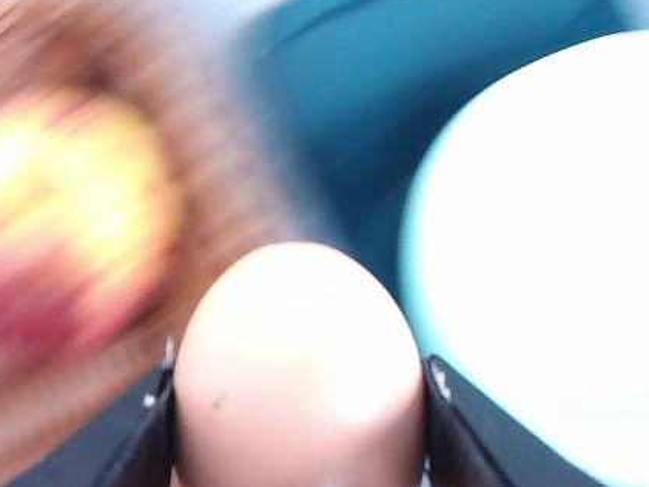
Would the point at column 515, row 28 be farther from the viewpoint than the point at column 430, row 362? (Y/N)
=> Y
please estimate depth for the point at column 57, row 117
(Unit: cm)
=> about 21.3 centimeters
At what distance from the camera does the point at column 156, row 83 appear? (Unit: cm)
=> about 21.9 centimeters
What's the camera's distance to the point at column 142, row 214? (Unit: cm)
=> about 21.5 centimeters
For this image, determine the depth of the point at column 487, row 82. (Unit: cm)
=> about 29.6 centimeters
